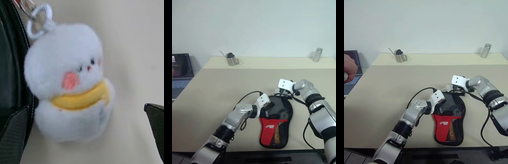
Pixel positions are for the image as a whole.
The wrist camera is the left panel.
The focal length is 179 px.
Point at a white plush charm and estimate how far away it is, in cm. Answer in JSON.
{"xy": [70, 87], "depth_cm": 9.0}
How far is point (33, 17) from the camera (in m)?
0.107
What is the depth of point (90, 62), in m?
0.090
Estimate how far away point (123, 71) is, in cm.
12.1
